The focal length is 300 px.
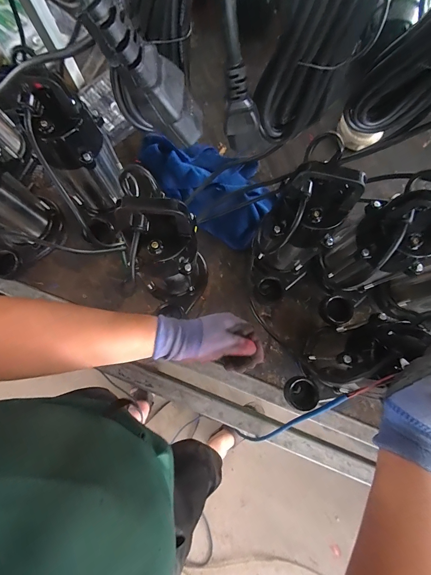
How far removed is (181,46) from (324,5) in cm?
9.9

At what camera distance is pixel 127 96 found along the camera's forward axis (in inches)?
9.64

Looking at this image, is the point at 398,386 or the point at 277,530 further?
the point at 277,530

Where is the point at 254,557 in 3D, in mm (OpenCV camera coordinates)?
(157, 1099, 1208)

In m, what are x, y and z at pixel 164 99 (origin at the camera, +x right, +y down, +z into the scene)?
(-0.022, -0.079, 0.125)

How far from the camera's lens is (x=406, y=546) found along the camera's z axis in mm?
232

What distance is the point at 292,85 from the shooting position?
0.780 feet

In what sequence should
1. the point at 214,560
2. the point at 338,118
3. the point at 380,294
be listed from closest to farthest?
the point at 380,294
the point at 338,118
the point at 214,560

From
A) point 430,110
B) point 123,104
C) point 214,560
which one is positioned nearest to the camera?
point 123,104

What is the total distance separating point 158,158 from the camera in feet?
2.045

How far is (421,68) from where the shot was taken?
236mm

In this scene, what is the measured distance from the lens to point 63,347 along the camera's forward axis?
0.346 meters

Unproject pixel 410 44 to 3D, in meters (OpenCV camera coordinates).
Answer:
(0.149, -0.186, 0.228)

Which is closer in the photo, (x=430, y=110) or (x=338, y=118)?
(x=430, y=110)

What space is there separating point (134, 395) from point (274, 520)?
0.779 metres

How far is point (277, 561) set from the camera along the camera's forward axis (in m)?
1.228

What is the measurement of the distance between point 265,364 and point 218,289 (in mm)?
178

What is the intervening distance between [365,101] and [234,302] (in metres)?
0.426

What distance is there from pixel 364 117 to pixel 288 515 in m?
1.451

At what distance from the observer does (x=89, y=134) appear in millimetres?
414

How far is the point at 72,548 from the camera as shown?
0.219 metres

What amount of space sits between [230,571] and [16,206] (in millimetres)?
1506

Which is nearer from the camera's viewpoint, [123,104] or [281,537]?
[123,104]
